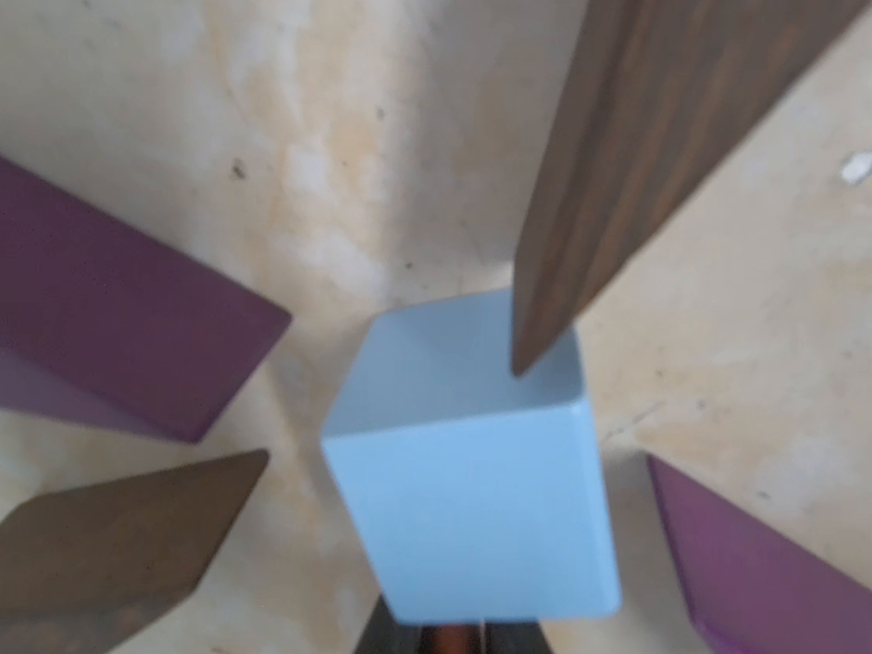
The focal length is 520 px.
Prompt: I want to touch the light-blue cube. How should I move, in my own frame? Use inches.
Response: right: 0.1, up: 2.0, back: 0.8

